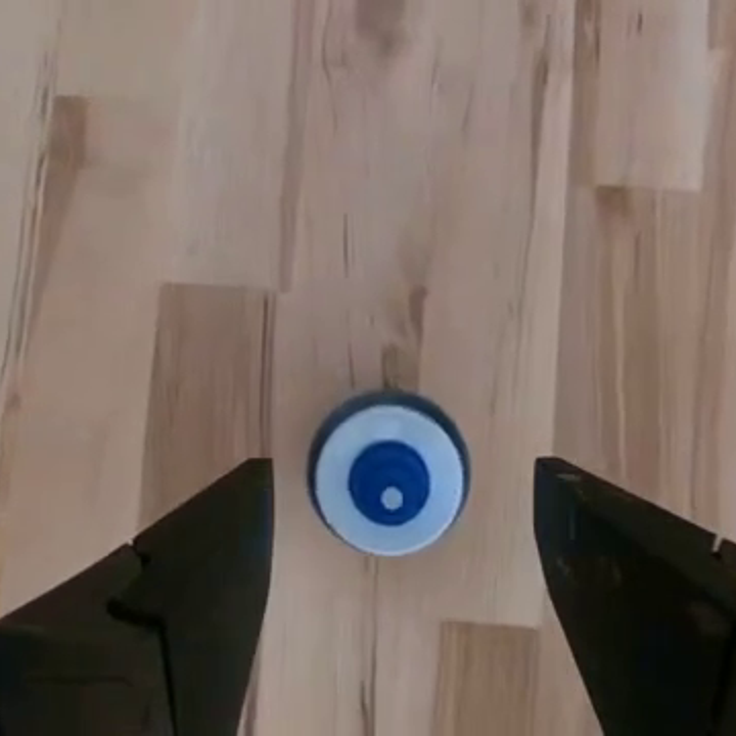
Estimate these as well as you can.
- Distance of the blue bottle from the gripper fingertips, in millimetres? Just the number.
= 7
